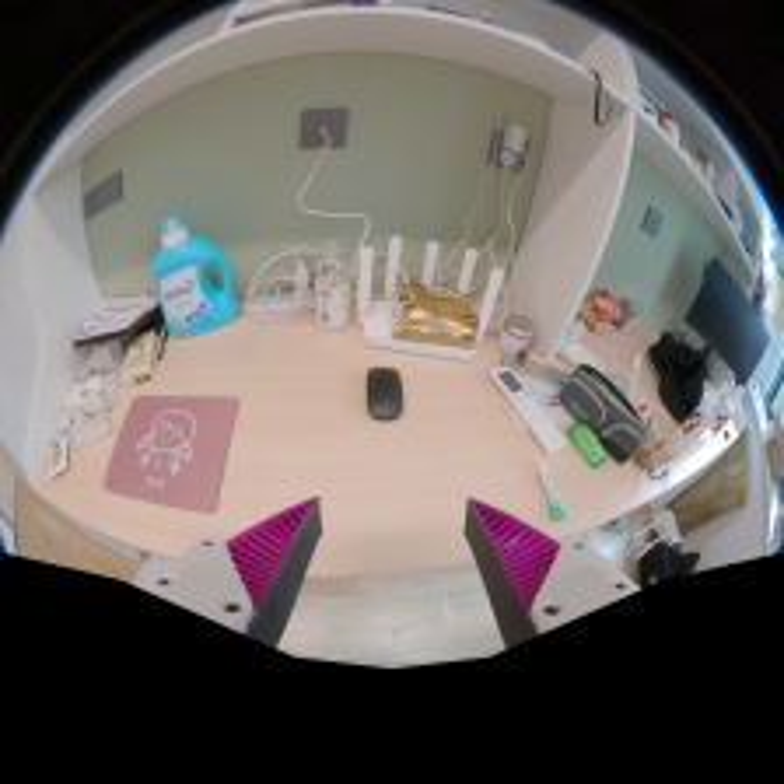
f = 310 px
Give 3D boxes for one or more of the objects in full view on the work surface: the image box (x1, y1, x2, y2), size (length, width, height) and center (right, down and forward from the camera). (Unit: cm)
- white and green tube: [539, 462, 567, 522], [9.2, 2.5, 1.8], [24.1, 15.6, 40.7] cm
- black computer mouse: [368, 368, 402, 420], [9.3, 5.1, 2.5], [-1.3, 0.4, 50.4] cm

